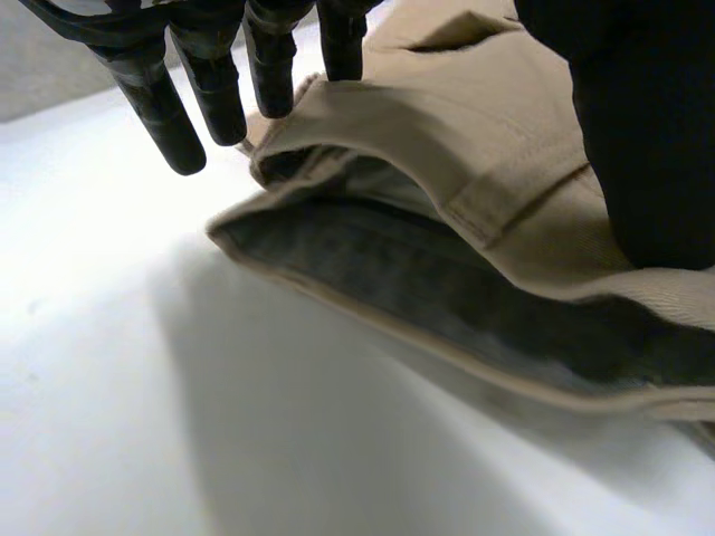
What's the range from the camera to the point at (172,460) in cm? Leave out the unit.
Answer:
22.9
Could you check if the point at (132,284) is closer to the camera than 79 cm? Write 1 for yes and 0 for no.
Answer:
1
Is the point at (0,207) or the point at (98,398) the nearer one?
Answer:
point at (98,398)
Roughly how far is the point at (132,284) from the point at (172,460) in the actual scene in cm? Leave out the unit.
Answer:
14.4
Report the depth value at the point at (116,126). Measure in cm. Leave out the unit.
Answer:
50.2
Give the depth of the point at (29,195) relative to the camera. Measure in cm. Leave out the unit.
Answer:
41.3
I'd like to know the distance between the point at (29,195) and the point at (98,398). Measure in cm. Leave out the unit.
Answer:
26.6
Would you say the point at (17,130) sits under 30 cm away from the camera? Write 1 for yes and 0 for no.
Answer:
0
